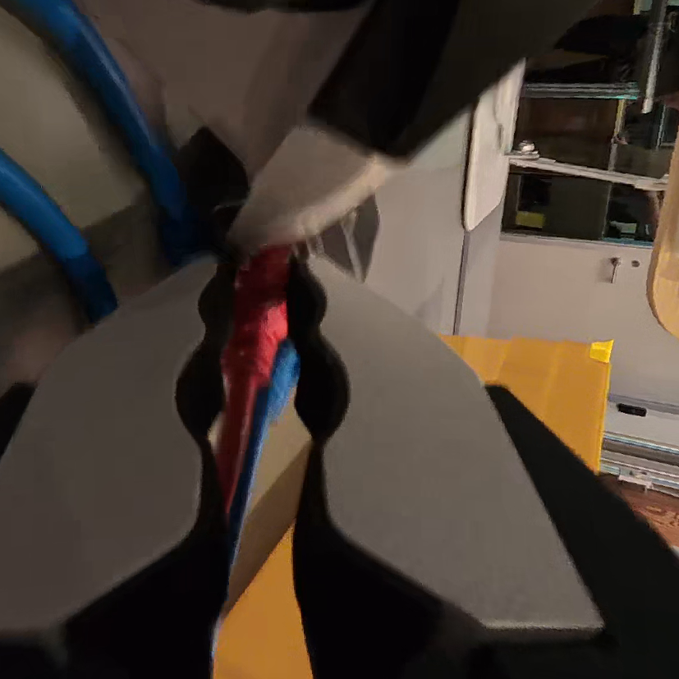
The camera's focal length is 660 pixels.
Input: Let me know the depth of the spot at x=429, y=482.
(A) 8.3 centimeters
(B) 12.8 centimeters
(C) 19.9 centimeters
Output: A
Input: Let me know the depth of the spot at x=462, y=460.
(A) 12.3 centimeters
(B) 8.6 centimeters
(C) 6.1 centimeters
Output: B
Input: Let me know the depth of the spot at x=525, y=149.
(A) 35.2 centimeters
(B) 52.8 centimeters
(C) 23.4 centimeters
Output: B
